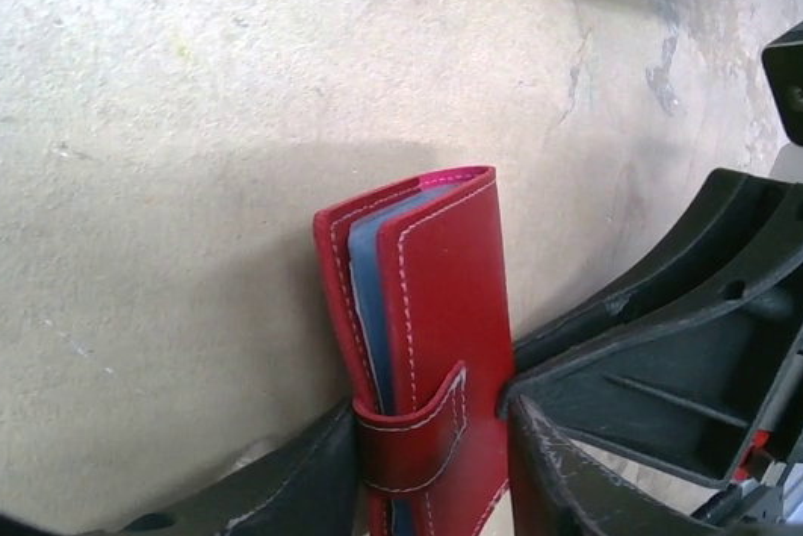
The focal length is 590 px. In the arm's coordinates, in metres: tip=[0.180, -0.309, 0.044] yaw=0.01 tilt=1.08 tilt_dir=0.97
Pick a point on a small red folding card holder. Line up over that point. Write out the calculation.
Small red folding card holder: pixel (431, 344)
Where the gripper would land: (434, 410)
Offset right in the picture ≈ -0.004 m
Offset up in the picture ≈ 0.017 m
Picture right, in the arm's axes = (cos(yaw), sin(yaw)) = (cos(0.01), sin(0.01)) = (1.000, 0.010)
Picture up, in the arm's axes = (-sin(yaw), cos(yaw)) = (-0.010, 1.000)
Move = offset right × picture right + offset up × picture up = -0.004 × (1.000, 0.010) + 0.017 × (-0.010, 1.000) = (-0.004, 0.017) m
New position = tip + move = (0.180, -0.309) + (-0.004, 0.017) = (0.176, -0.292) m
Length of the move = √((-0.004)² + 0.017²) = 0.017 m
Lined up before moving (within 0.02 m)? 0.017 < 0.02, so yes
